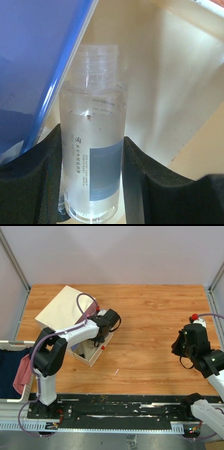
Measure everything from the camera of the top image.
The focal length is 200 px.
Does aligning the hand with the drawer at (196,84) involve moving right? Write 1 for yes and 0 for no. 1
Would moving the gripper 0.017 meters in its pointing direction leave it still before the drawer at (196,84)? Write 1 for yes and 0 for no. 1
